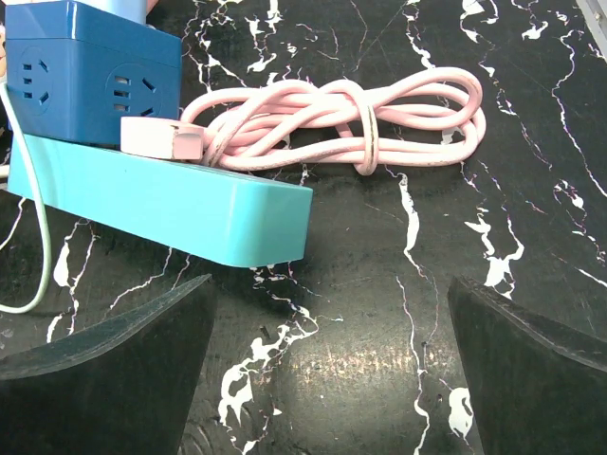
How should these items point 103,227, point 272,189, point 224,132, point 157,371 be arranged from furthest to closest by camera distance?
1. point 103,227
2. point 224,132
3. point 272,189
4. point 157,371

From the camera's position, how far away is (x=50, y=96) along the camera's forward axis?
0.631 ft

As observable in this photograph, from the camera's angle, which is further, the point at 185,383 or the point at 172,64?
the point at 172,64

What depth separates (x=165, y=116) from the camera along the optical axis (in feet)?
0.73

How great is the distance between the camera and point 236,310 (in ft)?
0.71

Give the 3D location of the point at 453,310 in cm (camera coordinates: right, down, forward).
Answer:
(5.3, 2.9, 14.1)

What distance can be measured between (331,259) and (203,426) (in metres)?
0.10

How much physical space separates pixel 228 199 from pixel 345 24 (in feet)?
0.70

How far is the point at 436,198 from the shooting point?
0.23 metres

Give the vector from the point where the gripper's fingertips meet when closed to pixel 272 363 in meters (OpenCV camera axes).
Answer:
(-0.025, 0.047, 0.055)

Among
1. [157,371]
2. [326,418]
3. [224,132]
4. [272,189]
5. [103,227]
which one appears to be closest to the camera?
[157,371]

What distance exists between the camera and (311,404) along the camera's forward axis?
193 mm

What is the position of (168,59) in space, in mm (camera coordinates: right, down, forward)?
(-69, -87, 218)

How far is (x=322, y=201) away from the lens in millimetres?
238

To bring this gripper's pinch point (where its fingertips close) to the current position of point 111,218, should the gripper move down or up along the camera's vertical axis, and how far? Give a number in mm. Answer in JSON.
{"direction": "up", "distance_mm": 24}

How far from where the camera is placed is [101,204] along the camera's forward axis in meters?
0.18

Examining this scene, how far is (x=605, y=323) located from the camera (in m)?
0.19

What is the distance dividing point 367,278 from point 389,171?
0.221 feet

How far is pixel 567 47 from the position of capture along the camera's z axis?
0.26m

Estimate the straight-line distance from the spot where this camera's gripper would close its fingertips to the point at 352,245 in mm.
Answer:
78

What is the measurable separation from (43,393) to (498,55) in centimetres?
30.0

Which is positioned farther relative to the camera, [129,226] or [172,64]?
[172,64]

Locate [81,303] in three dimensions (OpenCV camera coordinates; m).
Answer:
(-0.120, 0.042, 0.232)

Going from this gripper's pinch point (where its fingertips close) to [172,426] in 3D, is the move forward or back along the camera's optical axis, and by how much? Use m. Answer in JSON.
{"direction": "back", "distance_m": 0.037}

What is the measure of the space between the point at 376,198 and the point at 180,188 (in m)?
0.12

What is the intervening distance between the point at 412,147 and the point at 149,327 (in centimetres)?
17.1
